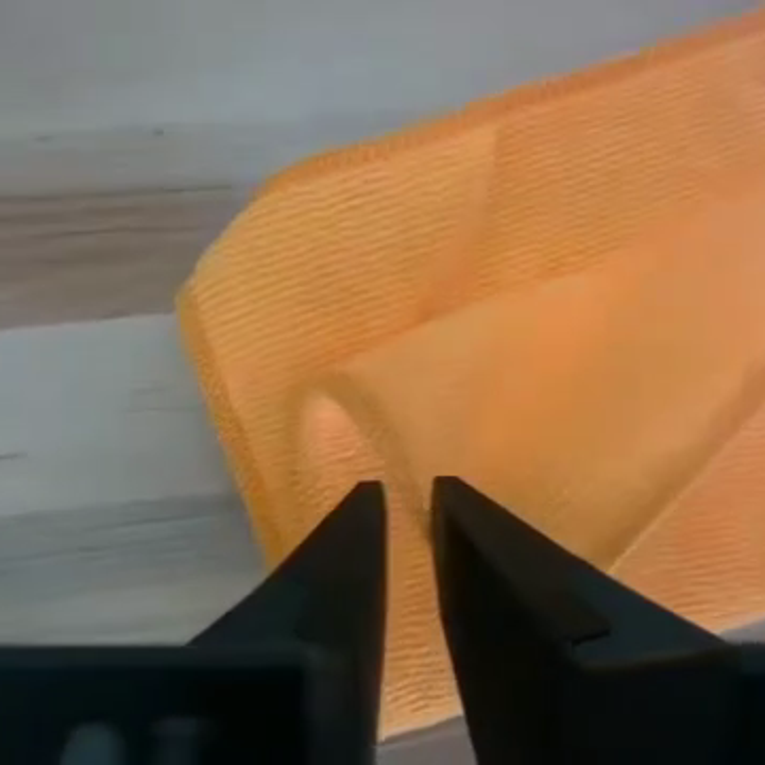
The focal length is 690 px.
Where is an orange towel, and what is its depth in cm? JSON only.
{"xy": [623, 298], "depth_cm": 15.5}
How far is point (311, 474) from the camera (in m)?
0.142
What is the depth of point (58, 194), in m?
0.158
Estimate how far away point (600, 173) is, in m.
0.152
